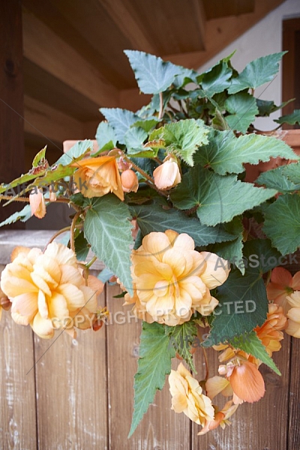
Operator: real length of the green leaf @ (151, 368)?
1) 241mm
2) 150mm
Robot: 2
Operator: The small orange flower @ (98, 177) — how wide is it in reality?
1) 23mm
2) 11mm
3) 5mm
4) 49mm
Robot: 4
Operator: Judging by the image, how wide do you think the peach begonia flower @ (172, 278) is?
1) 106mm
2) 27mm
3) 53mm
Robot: 1
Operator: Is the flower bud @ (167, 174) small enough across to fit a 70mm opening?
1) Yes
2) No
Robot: 1
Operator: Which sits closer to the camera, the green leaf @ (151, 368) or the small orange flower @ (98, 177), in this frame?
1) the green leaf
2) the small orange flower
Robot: 2
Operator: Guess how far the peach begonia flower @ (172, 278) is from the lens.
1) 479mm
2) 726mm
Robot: 1
